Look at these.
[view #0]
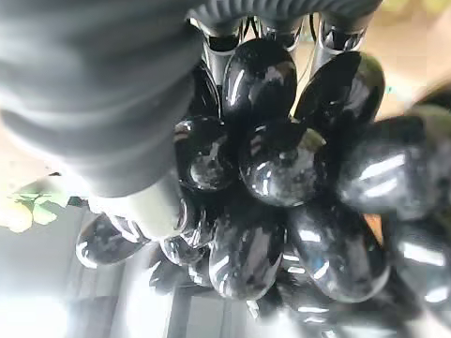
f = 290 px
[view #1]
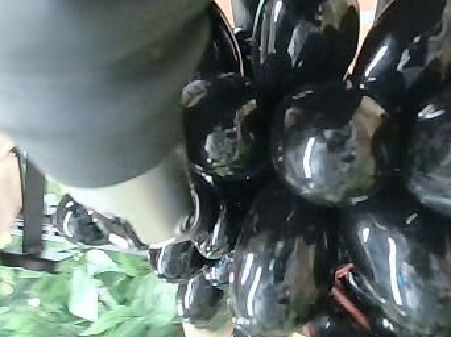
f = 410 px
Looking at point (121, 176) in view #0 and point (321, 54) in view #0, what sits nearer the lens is point (121, 176) in view #0.
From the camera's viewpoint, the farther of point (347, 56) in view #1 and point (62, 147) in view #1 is point (347, 56) in view #1.
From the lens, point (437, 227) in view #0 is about 6.8cm away.
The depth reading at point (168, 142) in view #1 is 7.0cm.
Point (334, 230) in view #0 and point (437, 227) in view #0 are 2.3cm apart.
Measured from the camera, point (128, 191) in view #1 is 7.4cm away.
